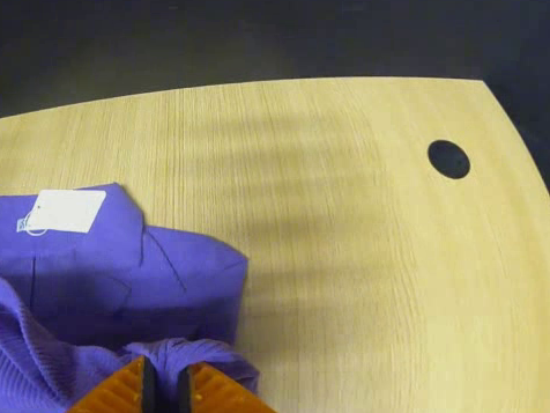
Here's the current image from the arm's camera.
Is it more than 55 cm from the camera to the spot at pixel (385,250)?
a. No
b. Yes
a
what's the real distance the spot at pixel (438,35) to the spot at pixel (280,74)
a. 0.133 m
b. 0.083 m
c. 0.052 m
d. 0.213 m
d
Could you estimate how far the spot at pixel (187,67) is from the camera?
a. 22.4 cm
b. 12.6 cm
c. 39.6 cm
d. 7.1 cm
c
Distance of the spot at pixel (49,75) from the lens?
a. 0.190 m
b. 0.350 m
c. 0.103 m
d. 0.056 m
b
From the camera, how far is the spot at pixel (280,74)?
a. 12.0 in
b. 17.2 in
b
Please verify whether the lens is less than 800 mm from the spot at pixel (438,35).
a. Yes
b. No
a
